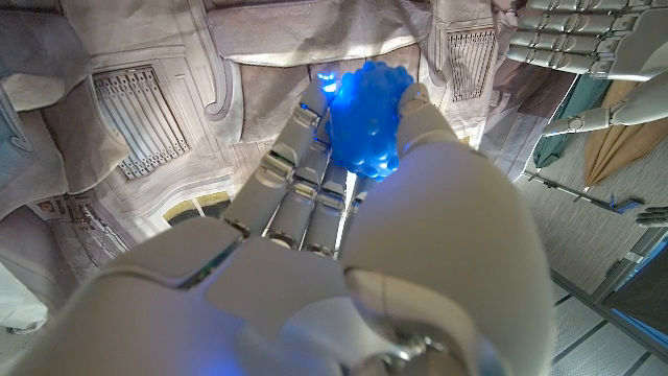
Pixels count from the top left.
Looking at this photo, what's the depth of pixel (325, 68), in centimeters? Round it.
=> ~55 cm
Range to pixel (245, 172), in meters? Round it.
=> ~0.61 m
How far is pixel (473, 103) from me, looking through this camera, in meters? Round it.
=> ~0.78 m
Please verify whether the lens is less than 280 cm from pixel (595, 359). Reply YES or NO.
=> YES
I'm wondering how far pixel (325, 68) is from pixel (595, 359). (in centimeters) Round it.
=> ~208 cm
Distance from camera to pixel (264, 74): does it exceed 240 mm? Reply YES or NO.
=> YES
